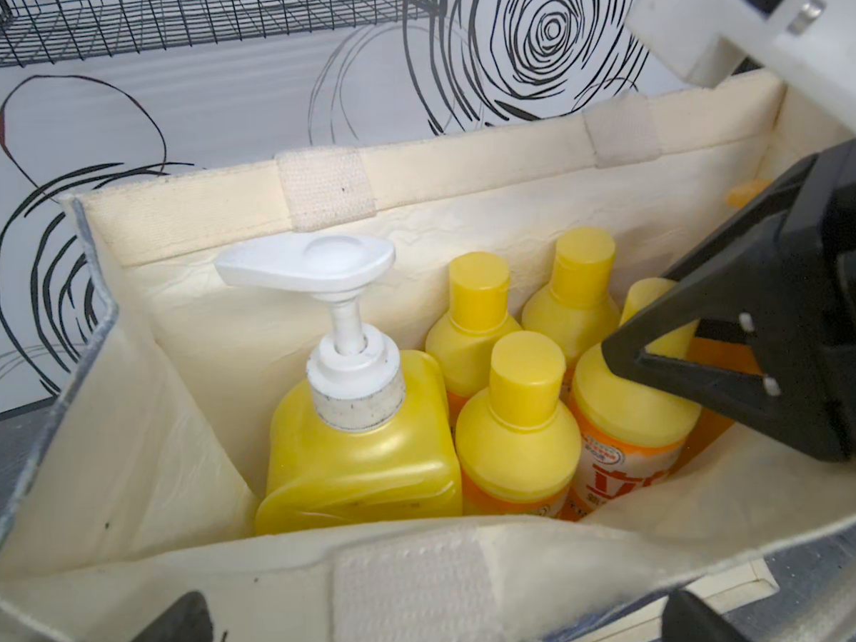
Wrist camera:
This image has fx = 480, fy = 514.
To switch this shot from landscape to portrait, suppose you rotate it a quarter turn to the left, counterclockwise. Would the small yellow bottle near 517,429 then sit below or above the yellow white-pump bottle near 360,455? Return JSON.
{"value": "above"}
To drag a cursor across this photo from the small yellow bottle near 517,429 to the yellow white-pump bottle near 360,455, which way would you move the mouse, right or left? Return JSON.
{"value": "left"}
